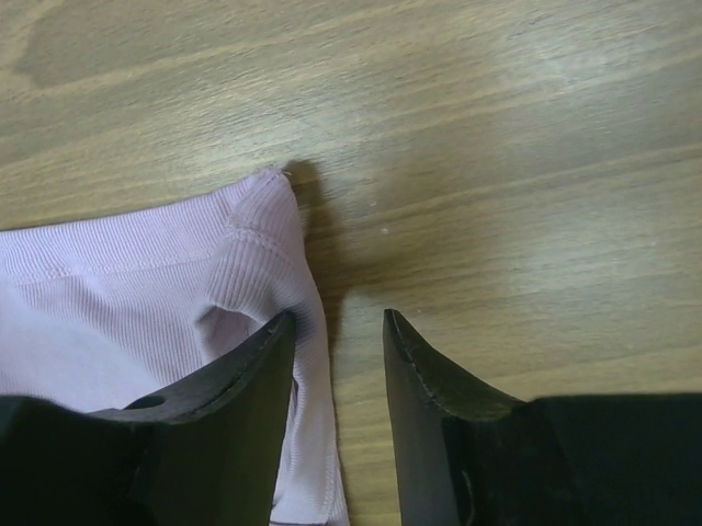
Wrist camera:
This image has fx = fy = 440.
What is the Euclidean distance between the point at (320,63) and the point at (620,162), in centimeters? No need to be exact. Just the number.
10
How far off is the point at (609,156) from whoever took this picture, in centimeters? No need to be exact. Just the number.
14
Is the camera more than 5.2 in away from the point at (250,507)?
No.
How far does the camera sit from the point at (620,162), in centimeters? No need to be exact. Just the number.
14
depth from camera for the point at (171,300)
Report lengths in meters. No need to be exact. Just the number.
0.19
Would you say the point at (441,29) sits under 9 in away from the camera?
Yes.
